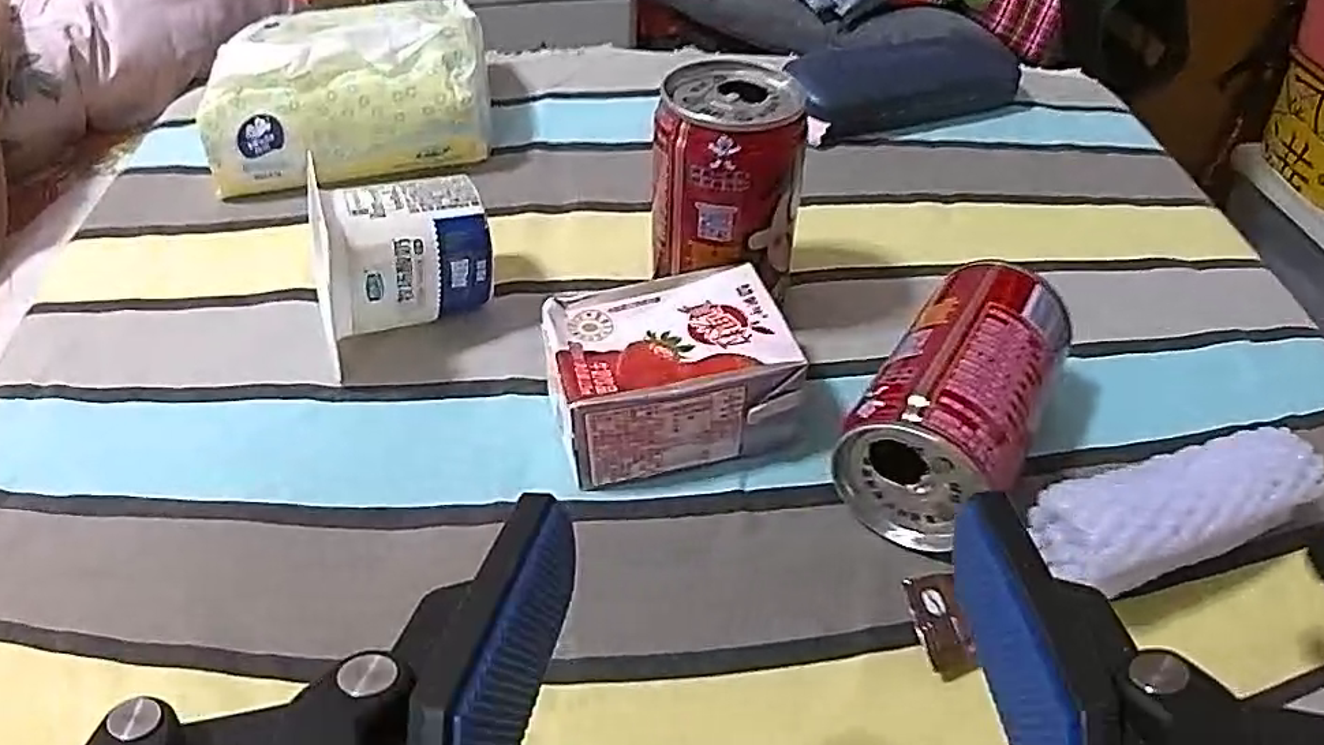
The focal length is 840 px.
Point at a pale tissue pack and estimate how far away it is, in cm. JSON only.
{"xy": [351, 89], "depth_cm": 31.8}
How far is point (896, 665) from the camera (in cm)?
20.3
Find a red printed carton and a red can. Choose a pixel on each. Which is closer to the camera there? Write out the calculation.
Red printed carton: pixel (677, 373), depth ~ 23.2 cm
Red can: pixel (934, 434), depth ~ 20.8 cm
Compare the depths: 20.8 < 23.2
Answer: red can
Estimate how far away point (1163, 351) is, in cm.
31.0
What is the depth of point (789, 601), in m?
0.217
